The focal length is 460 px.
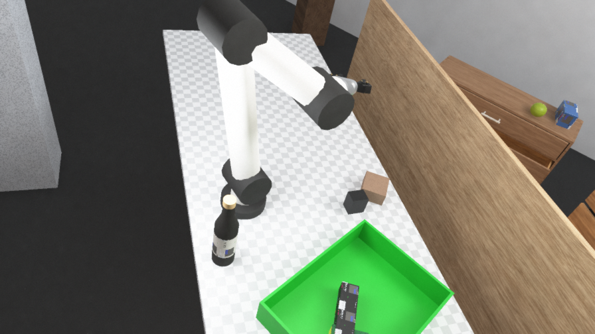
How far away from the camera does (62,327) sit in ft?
5.816

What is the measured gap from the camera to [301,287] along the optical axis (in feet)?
3.847

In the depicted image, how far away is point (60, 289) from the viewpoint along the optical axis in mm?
1878

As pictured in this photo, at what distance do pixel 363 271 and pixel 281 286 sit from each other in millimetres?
270

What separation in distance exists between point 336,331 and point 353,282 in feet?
0.585

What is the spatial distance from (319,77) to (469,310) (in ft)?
3.525

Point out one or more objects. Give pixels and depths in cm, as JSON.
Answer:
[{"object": "block", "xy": [355, 201], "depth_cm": 134.6}, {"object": "bottle", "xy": [225, 233], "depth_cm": 108.1}, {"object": "box", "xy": [375, 187], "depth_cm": 142.6}]

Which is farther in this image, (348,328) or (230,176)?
(230,176)

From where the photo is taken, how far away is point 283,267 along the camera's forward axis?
3.970ft

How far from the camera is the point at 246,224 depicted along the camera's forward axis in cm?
128.8

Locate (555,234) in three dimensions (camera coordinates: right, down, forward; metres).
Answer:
(0.697, 0.182, 1.232)

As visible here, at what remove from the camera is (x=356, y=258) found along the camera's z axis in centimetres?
127.2

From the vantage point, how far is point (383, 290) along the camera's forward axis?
1.212 metres

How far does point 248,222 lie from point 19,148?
1.324 m

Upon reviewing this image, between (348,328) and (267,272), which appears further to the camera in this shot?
(267,272)

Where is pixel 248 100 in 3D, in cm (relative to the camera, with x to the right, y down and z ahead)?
(-10.8, -14.7, 100.8)

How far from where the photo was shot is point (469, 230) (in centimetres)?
156.2

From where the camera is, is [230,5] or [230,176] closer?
[230,5]
